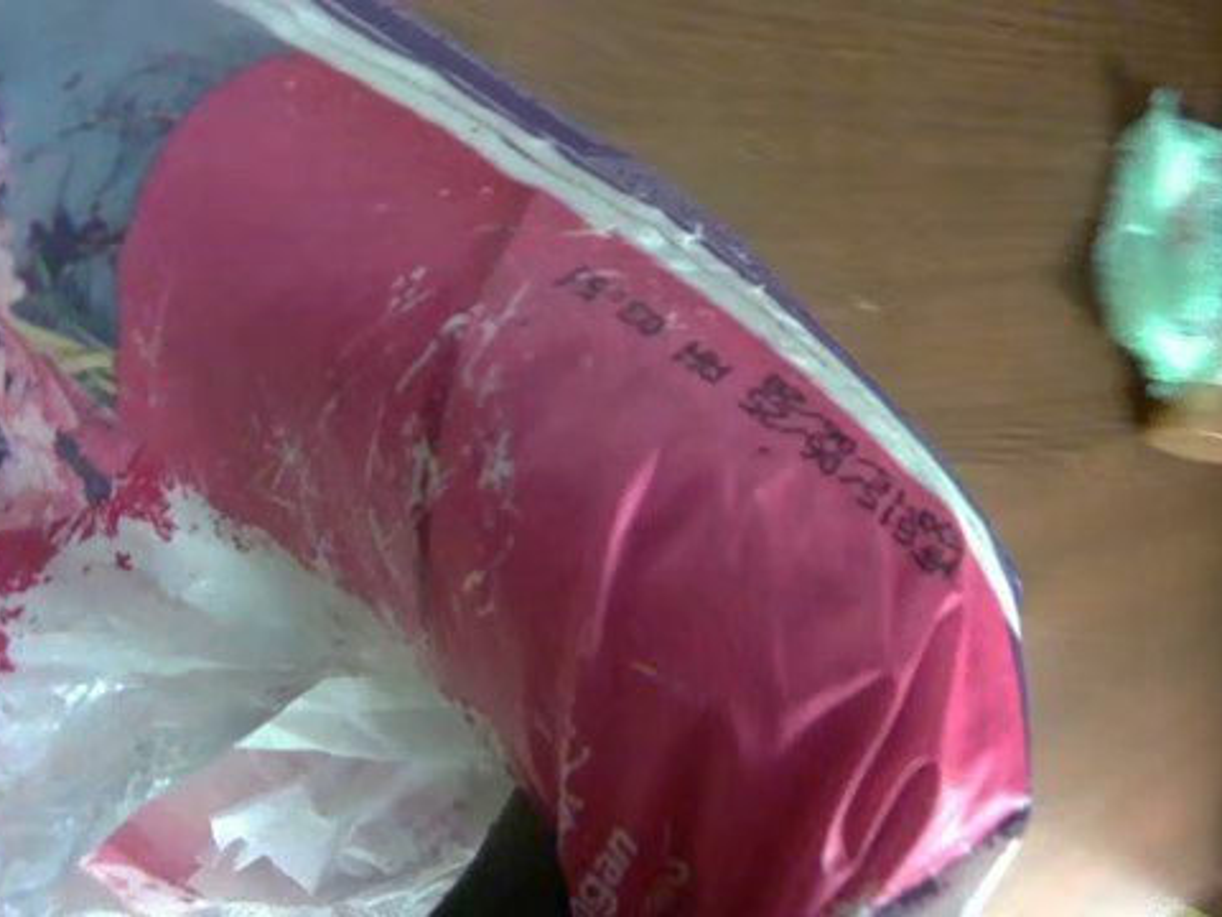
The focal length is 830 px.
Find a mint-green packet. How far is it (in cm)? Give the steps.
Location: (1169, 233)
Opposite edges: (1156, 396), (1178, 96)
Span in the image = sqrt((1178 - 1156)^2 + (396 - 96)^2) = 301 px
Physical span: about 14.0 cm
Depth = focal length * physical span / span in the image = 830 * 14.0 / 301 = 38.6 cm
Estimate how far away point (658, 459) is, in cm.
6.6
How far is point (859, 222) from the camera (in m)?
0.298
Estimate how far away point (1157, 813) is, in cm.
50.6
